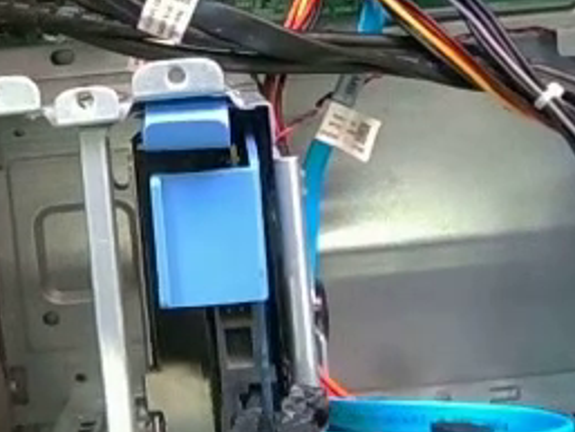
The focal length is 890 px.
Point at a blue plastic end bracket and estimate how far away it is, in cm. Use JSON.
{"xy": [209, 231], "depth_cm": 17.2}
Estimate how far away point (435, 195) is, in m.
0.332
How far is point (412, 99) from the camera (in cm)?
33.1
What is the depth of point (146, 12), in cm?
24.3
